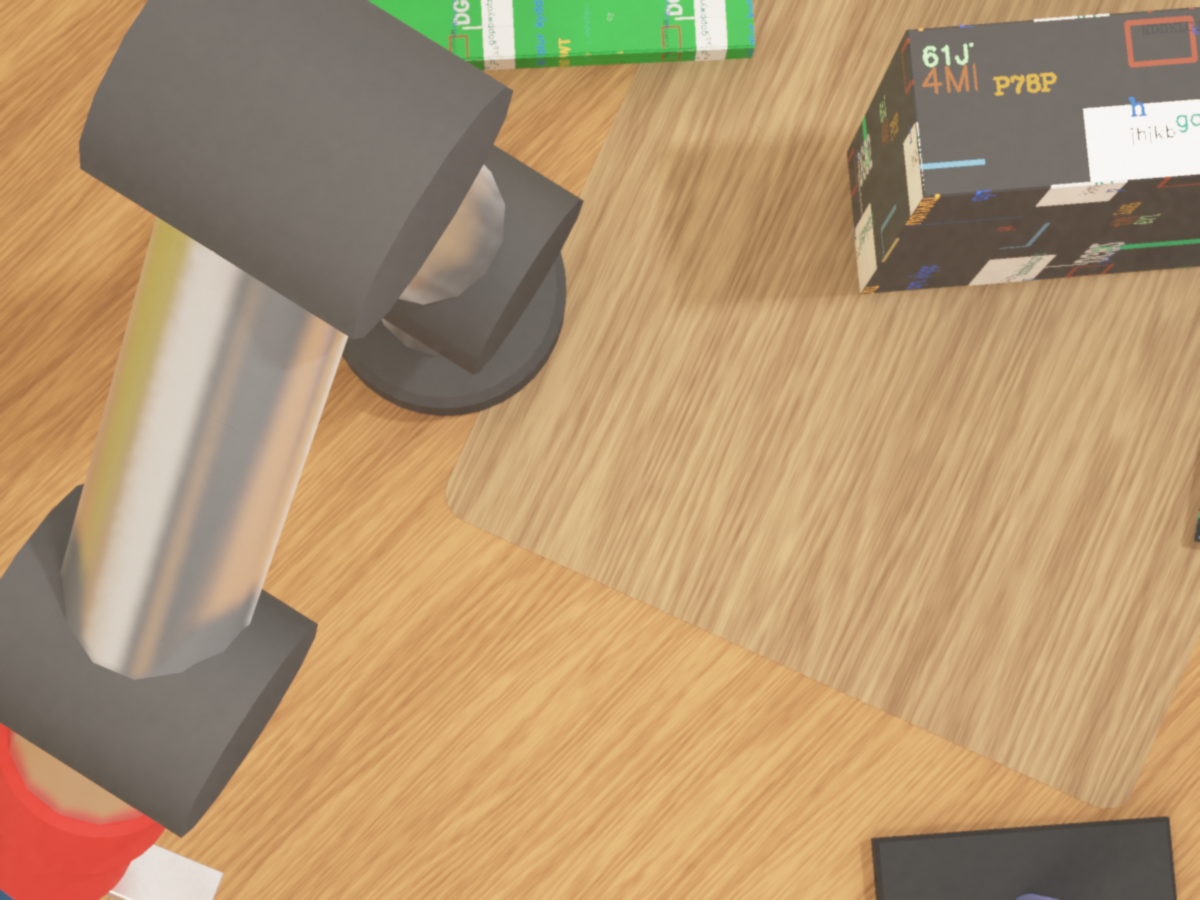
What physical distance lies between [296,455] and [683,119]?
0.483m

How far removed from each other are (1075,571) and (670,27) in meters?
0.286

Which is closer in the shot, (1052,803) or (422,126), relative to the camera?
(422,126)

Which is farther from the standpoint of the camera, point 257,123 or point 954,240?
point 954,240

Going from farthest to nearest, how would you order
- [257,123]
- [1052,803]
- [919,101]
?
[1052,803]
[919,101]
[257,123]

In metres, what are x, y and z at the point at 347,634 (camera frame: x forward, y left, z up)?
(1.255, 0.106, -0.077)

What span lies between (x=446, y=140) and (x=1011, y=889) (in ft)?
1.955

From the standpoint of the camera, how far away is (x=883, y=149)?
116.2cm

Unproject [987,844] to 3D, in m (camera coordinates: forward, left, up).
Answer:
(1.236, -0.160, -0.163)

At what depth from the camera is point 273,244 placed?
0.749 m

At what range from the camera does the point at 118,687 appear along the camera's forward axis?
0.882 metres

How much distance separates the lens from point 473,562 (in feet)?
4.133

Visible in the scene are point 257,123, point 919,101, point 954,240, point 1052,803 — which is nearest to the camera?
point 257,123

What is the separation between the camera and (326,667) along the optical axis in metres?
1.253

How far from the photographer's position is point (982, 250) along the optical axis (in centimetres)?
119.0

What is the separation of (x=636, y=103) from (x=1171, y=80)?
282 millimetres

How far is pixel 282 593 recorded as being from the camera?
1257 millimetres

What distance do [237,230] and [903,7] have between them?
59.8 cm

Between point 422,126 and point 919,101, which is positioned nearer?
point 422,126

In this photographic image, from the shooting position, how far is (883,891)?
1233mm

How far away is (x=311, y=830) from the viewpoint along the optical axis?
1.246m

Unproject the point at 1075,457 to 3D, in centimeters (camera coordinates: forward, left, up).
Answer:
(126.9, -20.1, -0.3)

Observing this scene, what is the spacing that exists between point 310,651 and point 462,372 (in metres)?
0.135
